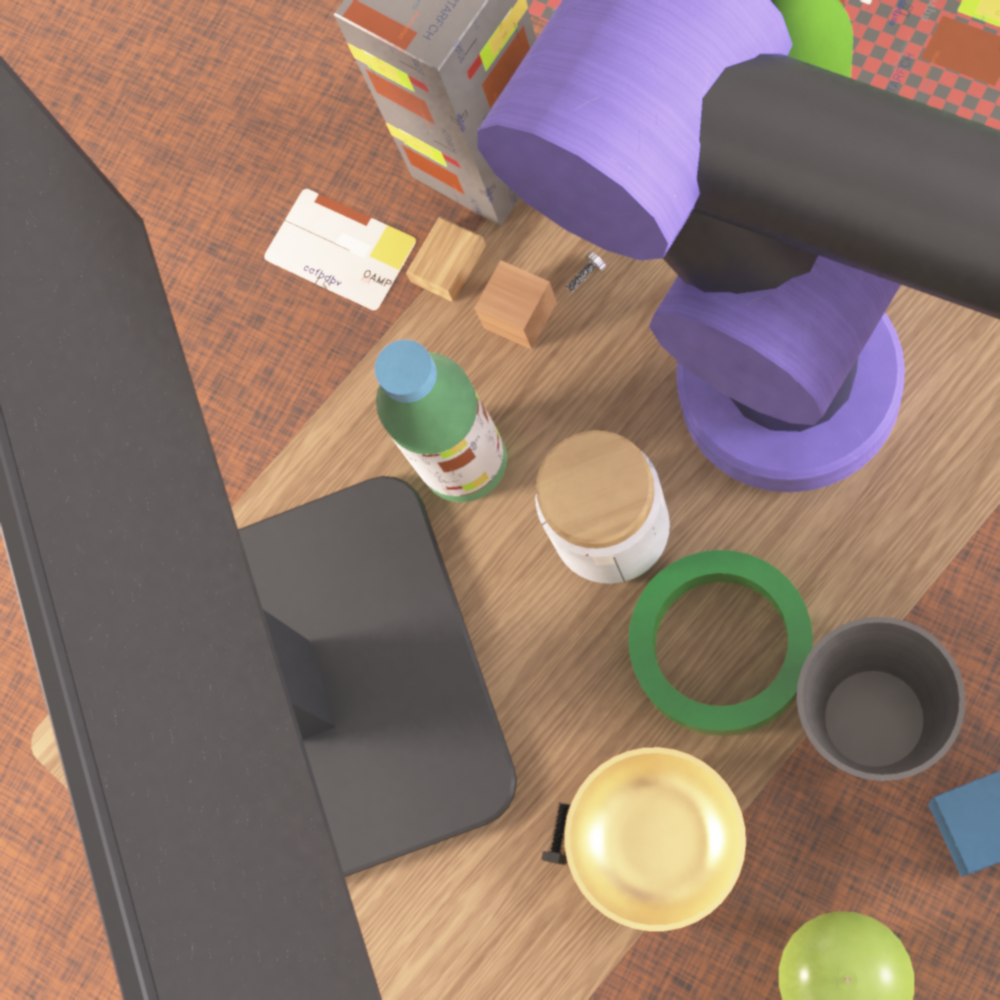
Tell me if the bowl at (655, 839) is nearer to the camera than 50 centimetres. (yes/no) No
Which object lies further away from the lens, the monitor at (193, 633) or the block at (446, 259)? The block is the more distant one.
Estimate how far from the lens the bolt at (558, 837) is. It's roughly 97.0 centimetres from the lens.
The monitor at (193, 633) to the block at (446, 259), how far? That's roughly 39.9 centimetres.
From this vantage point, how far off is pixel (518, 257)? About 107.7 centimetres from the camera.
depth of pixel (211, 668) About 74.8 centimetres.
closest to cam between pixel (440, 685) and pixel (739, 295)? The closer one is pixel (739, 295).
